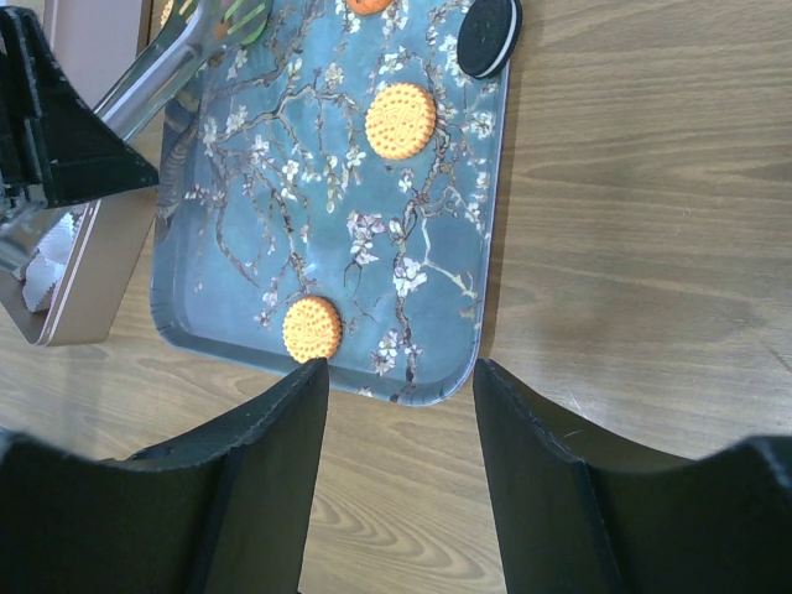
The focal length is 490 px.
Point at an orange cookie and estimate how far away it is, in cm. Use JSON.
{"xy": [402, 114], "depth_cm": 30.4}
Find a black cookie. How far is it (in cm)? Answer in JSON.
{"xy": [493, 21], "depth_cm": 26.5}
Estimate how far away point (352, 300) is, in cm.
33.6
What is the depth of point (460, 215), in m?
0.298
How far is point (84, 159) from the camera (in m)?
0.283
